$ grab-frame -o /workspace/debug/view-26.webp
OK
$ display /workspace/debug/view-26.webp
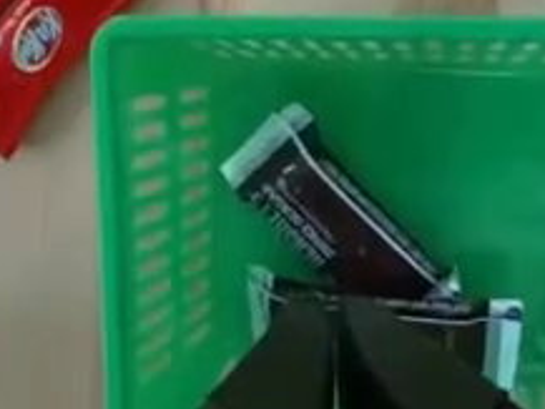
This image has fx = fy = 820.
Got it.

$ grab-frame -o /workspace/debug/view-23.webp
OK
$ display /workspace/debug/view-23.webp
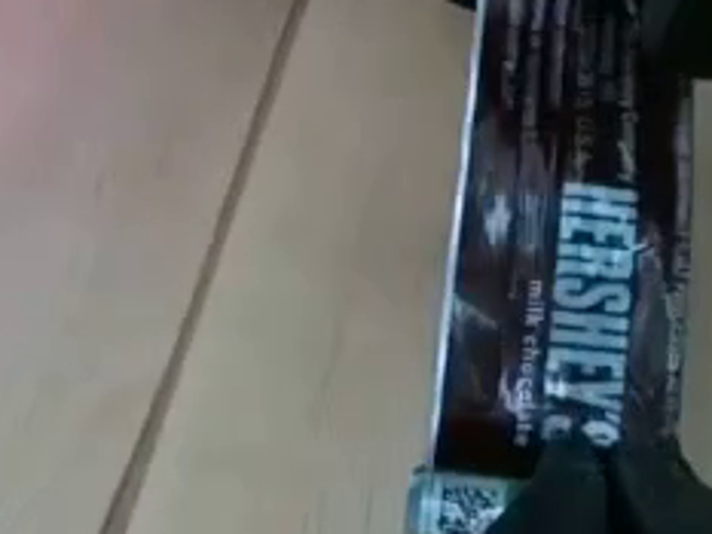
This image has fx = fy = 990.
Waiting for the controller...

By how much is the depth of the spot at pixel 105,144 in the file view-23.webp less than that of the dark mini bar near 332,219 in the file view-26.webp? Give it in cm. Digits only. 8.3
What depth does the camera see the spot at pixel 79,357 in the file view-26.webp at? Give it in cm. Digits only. 26.7
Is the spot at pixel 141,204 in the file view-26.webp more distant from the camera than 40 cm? nope
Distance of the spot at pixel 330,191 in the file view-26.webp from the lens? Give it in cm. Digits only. 22.2
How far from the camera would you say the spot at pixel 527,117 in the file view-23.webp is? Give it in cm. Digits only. 10.9
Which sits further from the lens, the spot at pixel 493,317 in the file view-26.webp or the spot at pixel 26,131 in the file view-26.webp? spot at pixel 26,131 in the file view-26.webp
